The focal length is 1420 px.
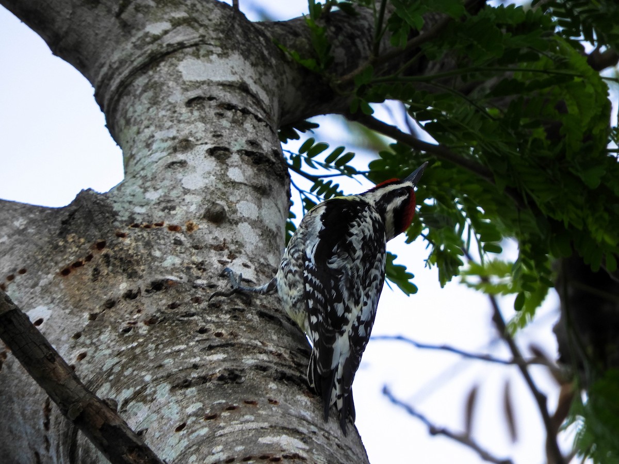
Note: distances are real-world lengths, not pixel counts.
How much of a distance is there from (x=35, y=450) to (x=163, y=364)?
1.49 ft

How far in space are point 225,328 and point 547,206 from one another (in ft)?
7.70

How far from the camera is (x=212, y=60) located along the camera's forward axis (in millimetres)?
5715

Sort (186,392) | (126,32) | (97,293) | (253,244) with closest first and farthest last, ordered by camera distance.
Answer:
(186,392) → (97,293) → (253,244) → (126,32)

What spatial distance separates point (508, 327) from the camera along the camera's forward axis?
8.15 m

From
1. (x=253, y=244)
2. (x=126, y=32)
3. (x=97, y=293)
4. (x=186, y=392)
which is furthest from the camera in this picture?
(x=126, y=32)

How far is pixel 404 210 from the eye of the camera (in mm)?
6711

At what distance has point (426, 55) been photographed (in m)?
5.78

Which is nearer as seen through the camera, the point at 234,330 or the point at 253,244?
the point at 234,330

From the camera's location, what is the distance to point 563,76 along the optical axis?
18.2 ft

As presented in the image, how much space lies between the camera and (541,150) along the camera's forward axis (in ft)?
18.8

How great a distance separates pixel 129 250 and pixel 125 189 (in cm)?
58

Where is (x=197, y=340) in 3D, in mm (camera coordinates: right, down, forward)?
(-290, 282, 3695)

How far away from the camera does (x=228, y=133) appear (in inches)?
205

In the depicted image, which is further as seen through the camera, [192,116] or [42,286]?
[192,116]

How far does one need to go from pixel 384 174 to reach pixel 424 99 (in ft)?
2.58

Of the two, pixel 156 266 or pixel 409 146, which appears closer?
pixel 156 266

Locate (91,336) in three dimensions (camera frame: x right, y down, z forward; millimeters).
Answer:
(-577, 277, 3770)

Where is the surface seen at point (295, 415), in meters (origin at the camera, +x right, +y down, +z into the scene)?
(-0.03, 0.44, 3.37)

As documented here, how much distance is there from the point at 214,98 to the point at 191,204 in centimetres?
85

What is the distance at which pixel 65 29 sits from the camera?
6.23m

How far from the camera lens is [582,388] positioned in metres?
9.15

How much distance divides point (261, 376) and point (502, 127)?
2585 millimetres
